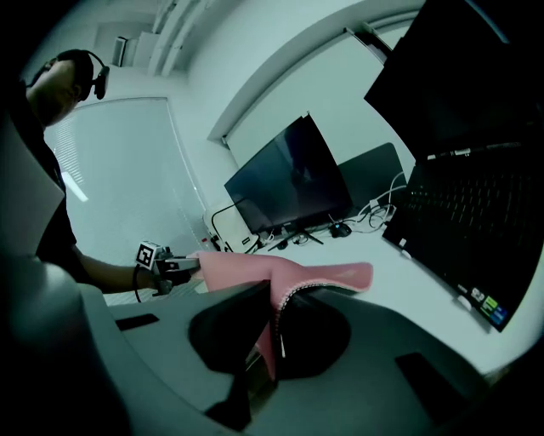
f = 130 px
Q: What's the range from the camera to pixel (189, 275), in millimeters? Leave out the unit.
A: 339
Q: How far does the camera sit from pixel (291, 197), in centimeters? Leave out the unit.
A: 54.7
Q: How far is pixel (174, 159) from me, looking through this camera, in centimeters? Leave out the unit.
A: 78.5
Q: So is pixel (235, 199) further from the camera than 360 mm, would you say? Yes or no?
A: Yes
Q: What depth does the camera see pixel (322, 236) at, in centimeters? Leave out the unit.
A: 55.6
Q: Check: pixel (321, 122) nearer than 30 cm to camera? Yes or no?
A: No
